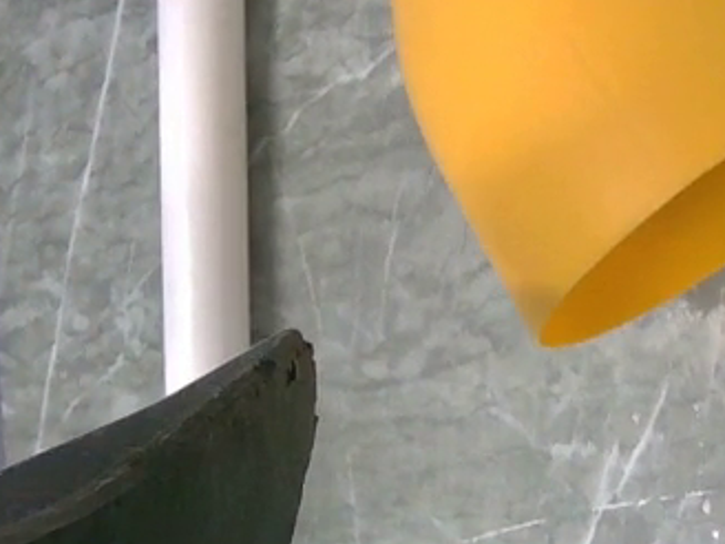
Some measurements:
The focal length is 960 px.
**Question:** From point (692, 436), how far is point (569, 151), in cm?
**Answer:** ~11.9 cm

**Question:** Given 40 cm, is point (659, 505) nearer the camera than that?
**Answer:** yes

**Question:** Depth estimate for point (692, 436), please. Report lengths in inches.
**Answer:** 8.8 in.

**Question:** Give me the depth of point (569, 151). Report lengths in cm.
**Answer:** It's 13.3 cm away.

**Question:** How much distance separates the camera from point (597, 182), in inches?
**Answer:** 5.1 in.

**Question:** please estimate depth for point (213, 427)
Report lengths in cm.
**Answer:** Looks like 11.1 cm.

